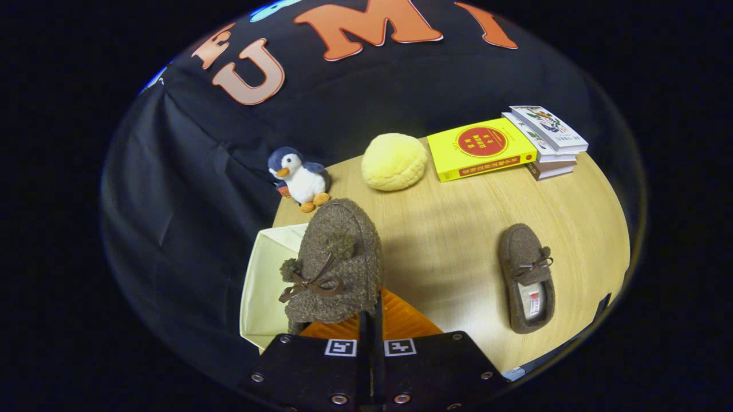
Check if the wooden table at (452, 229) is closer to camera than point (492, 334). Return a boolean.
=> False
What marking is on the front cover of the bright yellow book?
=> It has a red round emblem with yellow markings on it.
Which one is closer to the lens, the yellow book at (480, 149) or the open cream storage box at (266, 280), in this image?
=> The open cream storage box
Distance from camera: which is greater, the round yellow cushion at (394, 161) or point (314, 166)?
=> Point (314, 166)
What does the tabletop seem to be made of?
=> It seems to be made of light-coloured wood.
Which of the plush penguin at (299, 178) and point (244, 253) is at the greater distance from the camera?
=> Point (244, 253)
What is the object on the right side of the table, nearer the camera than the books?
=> It is a brown slip-on shoe with a bow.
